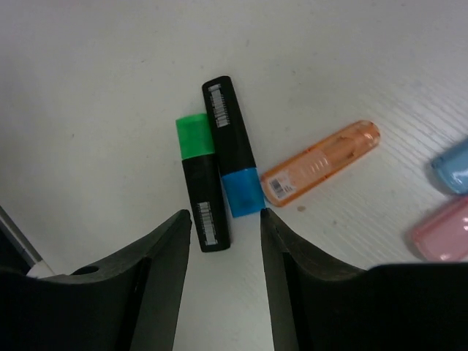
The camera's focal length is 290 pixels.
Which way should the pink cap at (441, 239) slide to get farther from the centre of the photo, right or left? Right.
To slide the pink cap at (441, 239) toward the centre of the photo, which side of it should you push on, right or left? Right.
